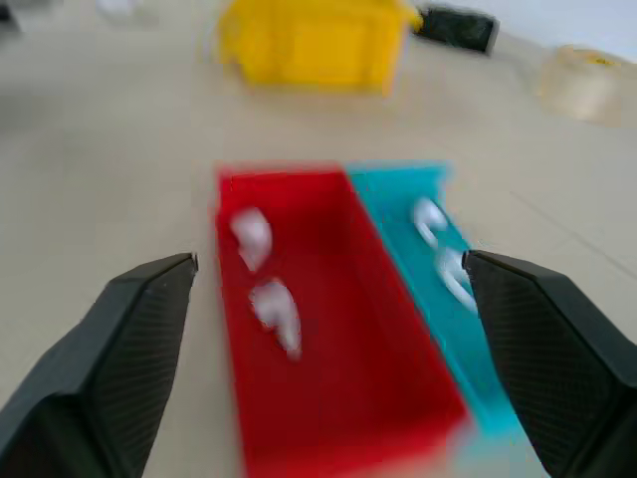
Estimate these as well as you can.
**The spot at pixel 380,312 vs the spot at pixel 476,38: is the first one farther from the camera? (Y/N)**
N

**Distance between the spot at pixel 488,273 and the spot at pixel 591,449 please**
1.6 inches

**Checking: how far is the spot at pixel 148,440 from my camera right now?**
2.8 inches

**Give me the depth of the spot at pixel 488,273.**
3.6 inches

